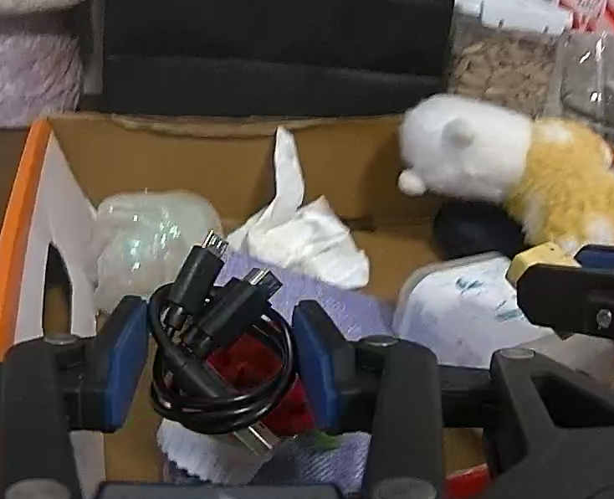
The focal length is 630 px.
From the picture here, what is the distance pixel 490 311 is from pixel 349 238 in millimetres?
107

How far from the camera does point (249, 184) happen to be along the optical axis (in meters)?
0.343

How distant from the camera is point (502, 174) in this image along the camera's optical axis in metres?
0.309

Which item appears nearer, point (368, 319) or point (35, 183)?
point (35, 183)

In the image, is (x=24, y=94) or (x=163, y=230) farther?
(x=24, y=94)

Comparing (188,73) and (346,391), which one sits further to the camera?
(188,73)

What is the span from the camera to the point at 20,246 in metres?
0.204

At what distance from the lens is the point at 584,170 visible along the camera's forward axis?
28.7 cm

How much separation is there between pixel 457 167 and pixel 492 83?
20.8 centimetres

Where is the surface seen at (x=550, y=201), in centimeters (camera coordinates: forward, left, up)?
(28.5, -11.7, 2.0)

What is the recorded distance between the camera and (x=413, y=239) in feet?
1.235

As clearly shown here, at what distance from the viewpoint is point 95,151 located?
1.023ft

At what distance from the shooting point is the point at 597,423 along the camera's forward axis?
0.277ft

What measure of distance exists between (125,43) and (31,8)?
2.89 inches

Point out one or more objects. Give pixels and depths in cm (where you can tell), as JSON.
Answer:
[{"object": "coiled black cable", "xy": [216, 336]}, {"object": "cardboard box", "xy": [28, 185], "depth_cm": 23.2}]

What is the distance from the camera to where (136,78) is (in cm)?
43.1

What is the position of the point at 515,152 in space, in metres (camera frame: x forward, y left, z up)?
(0.308, -0.108, 0.047)

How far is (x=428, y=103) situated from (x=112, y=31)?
237 mm
